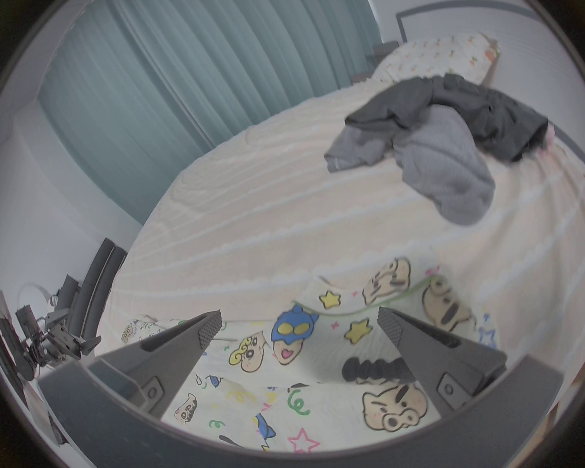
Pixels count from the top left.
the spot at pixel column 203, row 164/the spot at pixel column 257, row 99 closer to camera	spot at pixel column 203, row 164
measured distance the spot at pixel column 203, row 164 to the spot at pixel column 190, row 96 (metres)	0.731
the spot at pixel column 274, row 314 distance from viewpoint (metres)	0.184
